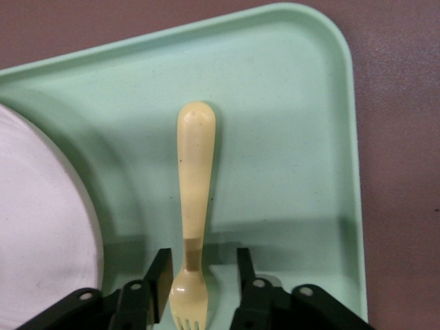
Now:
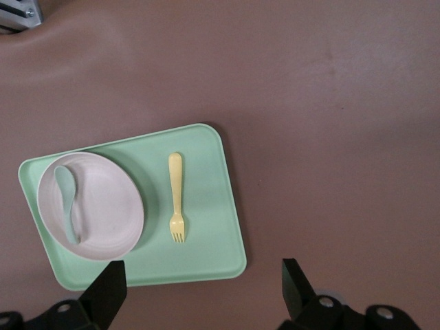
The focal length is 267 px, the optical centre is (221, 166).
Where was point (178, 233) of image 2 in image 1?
[190, 320]
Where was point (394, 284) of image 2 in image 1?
out of view
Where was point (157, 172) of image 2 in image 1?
[146, 156]
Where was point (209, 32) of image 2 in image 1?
out of view
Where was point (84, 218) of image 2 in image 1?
out of view
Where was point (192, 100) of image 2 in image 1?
out of view
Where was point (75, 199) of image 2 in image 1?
out of view
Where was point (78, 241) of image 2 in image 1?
out of view
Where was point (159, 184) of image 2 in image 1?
[148, 190]
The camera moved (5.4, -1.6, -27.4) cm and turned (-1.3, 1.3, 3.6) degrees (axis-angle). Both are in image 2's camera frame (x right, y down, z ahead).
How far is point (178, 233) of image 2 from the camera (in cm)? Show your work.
Match in image 1: (190, 320)
Lens distortion: small
Without the rotation = (190, 320) rotated by (1.3, -1.3, -3.6) degrees = (194, 314)
Shift in y = 314 - 233 = 81 px
Pixels from centre = 314 - 166 = 148 px
Depth = (focal length * move down - pixels from centre * move ahead) / shift = (267 * (-1.6) - 148 * (-27.4)) / 81 = (-427.2 - (-4055.2)) / 81 = 3628 / 81 = 44.8 cm
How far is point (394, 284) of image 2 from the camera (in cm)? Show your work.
Match in image 1: out of view, so can't triangulate
Estimated depth ~ 41.5 cm
